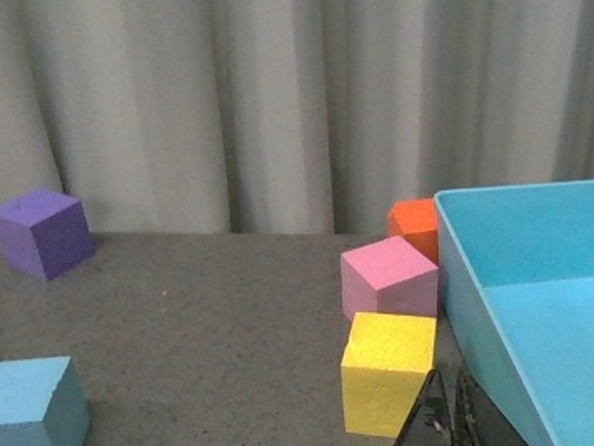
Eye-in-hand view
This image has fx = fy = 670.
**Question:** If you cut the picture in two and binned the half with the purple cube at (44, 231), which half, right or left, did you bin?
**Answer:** Left

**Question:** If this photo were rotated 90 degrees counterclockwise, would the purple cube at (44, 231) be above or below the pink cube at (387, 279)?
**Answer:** Below

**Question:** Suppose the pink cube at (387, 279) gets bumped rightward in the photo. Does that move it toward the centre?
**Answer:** No

